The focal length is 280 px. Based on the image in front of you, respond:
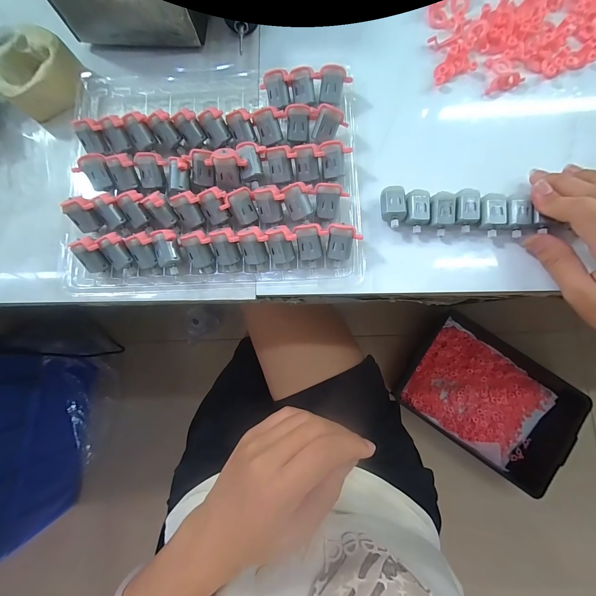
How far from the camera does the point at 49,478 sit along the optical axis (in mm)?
856

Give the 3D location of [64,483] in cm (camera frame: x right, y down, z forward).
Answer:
(-74.7, 59.5, 90.3)

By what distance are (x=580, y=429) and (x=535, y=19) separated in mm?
1052

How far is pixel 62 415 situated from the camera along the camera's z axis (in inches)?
34.32

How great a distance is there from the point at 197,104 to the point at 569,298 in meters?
0.356

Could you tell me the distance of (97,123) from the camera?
242 mm

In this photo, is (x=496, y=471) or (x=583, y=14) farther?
(x=496, y=471)

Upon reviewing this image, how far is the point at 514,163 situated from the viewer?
0.244 metres

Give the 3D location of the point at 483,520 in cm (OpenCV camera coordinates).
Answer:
(60.3, 72.2, 91.4)

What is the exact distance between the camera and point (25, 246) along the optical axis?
0.856ft

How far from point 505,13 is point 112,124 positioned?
36.3 cm

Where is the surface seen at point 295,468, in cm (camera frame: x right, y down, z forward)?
(-0.1, 10.1, 16.7)

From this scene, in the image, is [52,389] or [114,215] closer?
[114,215]

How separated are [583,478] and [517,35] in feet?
3.517

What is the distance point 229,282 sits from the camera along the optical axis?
0.238 meters

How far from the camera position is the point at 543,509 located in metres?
0.821

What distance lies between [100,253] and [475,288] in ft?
1.020

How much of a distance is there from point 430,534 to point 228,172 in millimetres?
439

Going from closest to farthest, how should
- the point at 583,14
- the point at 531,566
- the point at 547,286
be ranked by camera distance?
the point at 547,286 < the point at 583,14 < the point at 531,566

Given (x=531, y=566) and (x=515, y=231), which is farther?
(x=531, y=566)

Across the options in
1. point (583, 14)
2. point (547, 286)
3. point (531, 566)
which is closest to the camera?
point (547, 286)

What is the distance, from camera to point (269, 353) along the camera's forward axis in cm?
38.8

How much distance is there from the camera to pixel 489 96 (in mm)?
257
